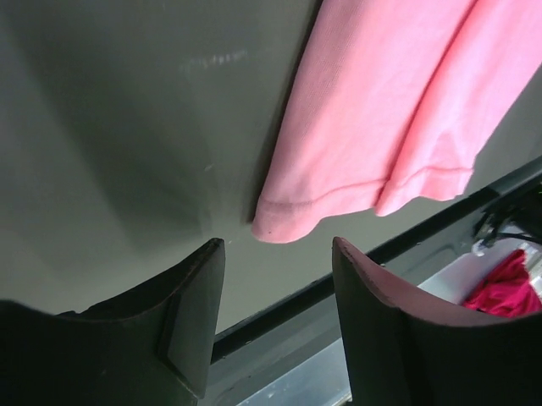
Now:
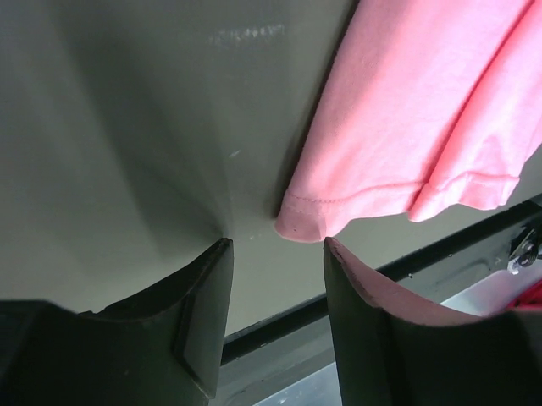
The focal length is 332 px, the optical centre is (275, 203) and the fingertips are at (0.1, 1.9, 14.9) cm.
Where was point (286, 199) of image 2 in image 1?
[260, 205]
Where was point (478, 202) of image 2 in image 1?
[438, 194]
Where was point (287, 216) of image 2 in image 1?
[262, 220]
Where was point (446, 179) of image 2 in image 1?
[406, 175]
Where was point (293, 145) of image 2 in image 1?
[262, 156]
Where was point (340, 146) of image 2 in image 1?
[306, 154]
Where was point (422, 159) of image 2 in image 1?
[382, 159]
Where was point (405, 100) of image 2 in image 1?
[361, 109]
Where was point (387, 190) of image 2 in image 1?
[353, 189]
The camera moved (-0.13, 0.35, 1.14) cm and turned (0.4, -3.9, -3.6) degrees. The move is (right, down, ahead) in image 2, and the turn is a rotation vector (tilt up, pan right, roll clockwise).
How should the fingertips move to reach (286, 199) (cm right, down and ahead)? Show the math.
In image 1: (260, 205)
Lens distortion: small
Corrected for the turn = (260, 205) rotated by (-0.4, 3.9, 3.6) degrees = (282, 207)
Disparity in y = 207 − 199 = 8 px, too small to triangulate
Estimated depth ≈ 14.4 cm
Right of the camera = (x − centre x) × depth ÷ focal length = (286 − 275) × 14.4 ÷ 332 = 0.5 cm
Down from the camera = (y − centre y) × depth ÷ focal length = (199 − 203) × 14.4 ÷ 332 = -0.2 cm
From the fingertips = (right, down, depth) − fingertips = (0.5, -0.2, 14.4) − (0.1, 1.9, 14.9) = (0.4, -2.1, -0.5) cm
Would closing now pinch that exact spot? maybe
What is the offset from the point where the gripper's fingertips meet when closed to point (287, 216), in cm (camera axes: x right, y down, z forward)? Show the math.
In image 1: (262, 220)
Lens distortion: small
Corrected for the turn = (262, 220) rotated by (-0.4, 3.9, 3.6) degrees = (283, 222)
Disparity in y = 222 − 216 = 6 px, too small to triangulate
Estimated depth ≈ 14.7 cm
Right of the camera = (x − centre x) × depth ÷ focal length = (287 − 275) × 14.7 ÷ 332 = 0.5 cm
Down from the camera = (y − centre y) × depth ÷ focal length = (216 − 203) × 14.7 ÷ 332 = 0.6 cm
From the fingertips = (right, down, depth) − fingertips = (0.5, 0.6, 14.7) − (0.1, 1.9, 14.9) = (0.4, -1.3, -0.2) cm
Would closing now pinch that exact spot? maybe
